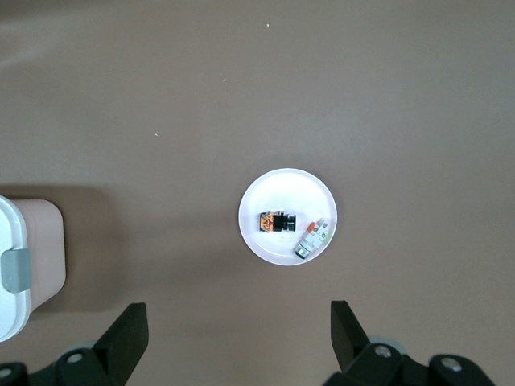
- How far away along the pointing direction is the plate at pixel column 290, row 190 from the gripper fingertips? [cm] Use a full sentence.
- Looking down the gripper's axis, the fingertips are behind the plate at pixel column 290, row 190 by 43.7 centimetres.
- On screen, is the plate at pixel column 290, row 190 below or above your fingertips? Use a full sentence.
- The plate at pixel column 290, row 190 appears above the fingertips in the image.
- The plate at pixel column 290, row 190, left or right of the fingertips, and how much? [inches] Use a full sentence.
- Relative to the jaws, the side-to-side position of the plate at pixel column 290, row 190 is 3.0 inches right.
